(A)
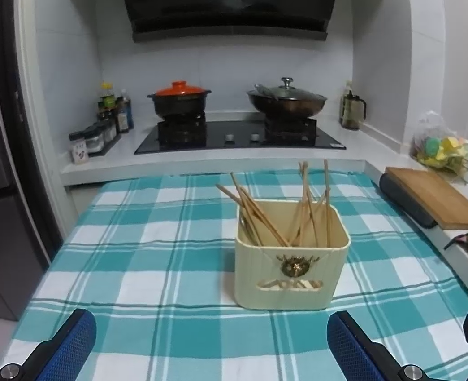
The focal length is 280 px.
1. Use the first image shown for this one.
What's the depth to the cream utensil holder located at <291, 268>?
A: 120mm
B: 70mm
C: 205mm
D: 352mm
D
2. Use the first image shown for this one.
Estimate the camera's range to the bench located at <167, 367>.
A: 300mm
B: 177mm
A
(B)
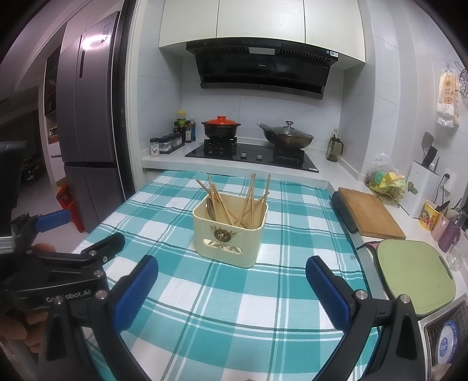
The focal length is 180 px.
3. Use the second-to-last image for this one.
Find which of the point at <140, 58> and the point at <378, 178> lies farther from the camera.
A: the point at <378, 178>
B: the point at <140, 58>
B
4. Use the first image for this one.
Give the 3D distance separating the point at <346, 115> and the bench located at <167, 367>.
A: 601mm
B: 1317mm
B
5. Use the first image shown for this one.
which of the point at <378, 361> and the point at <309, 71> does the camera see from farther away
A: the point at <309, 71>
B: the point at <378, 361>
A
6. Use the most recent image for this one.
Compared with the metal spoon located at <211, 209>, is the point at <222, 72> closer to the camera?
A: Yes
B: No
B
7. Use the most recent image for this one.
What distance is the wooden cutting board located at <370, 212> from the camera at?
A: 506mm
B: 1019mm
A
